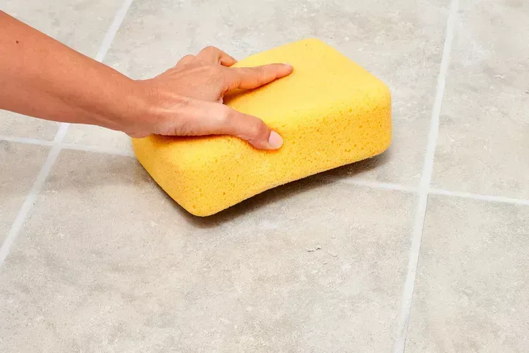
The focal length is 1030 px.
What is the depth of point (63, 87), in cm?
68.0
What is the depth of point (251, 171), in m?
0.73
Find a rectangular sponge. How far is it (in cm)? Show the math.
Position in the image: (291, 109)
Edges: (160, 185), (382, 83)
Size in pixels = sqrt((382 - 160)^2 + (185 - 83)^2) = 244 px
Actual size ≈ 17.5 cm
Depth = focal length * actual size / size in pixels = 1030 * 17.5 / 244 = 73.9 cm
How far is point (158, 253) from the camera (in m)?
0.73
